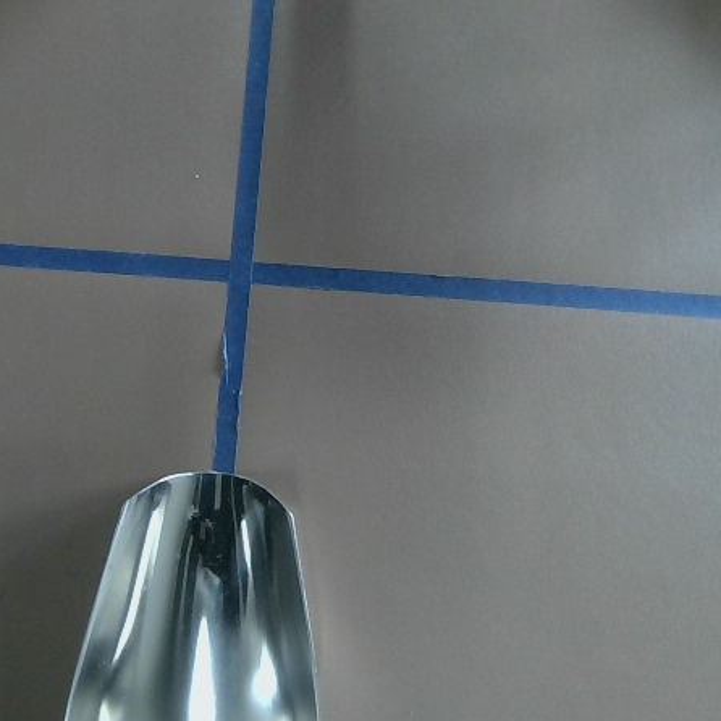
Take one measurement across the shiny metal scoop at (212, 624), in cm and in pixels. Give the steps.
Physical span ≈ 8.9 cm
Edge pixels: (89, 624), (307, 624)
Span in the image = 307 - 89 = 218 px
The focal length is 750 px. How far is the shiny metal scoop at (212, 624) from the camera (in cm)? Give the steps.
Depth = focal length × physical span / span in the image = 750 × 8.9 / 218 = 30.6 cm
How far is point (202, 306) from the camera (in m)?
0.33
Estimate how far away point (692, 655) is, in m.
0.32
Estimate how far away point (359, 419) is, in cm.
33.0
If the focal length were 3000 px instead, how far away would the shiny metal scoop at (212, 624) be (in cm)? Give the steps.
Depth = focal length × physical span / span in the image = 3000 × 8.9 / 218 = 122.5 cm
